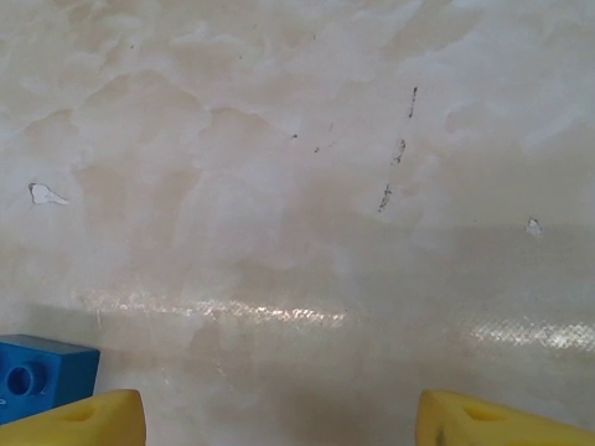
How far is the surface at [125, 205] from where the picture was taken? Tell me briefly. That's 156 mm.
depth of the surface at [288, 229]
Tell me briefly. That's 145 mm.
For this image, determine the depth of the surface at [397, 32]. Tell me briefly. Looks like 150 mm.
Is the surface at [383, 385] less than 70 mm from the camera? no
